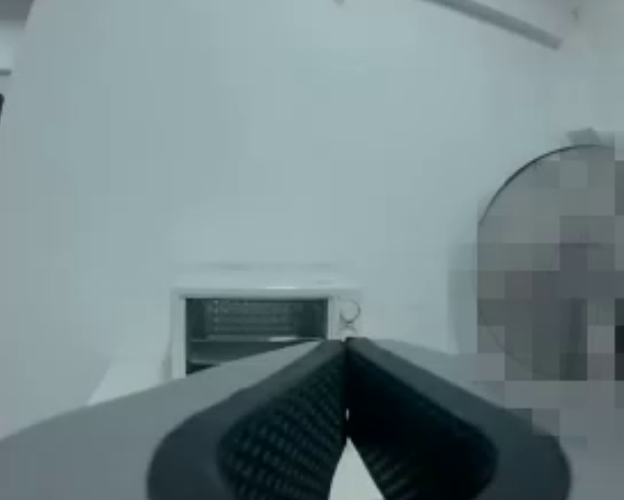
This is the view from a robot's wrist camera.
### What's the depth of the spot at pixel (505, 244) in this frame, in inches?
41.2 in.

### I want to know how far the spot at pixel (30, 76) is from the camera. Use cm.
78.8 cm.

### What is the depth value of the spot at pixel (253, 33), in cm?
95.5 cm.

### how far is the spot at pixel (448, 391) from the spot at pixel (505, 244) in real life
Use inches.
44.8 in.

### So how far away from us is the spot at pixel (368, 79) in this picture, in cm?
107.5 cm.

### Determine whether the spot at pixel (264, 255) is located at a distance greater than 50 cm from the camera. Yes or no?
Yes.

